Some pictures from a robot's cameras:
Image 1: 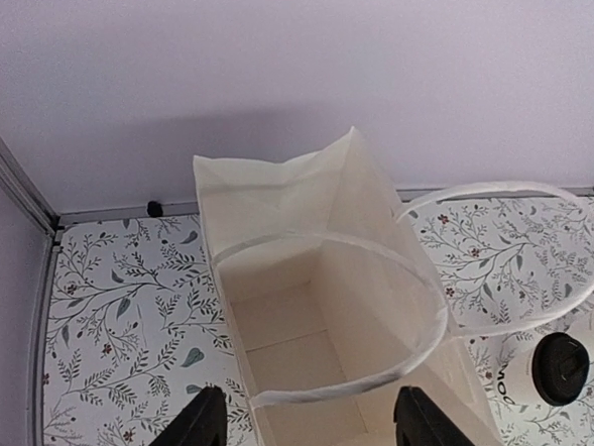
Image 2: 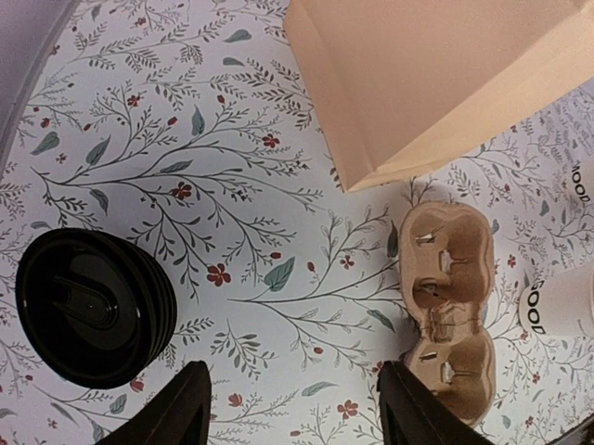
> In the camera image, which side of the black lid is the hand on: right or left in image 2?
right
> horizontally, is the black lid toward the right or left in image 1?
right
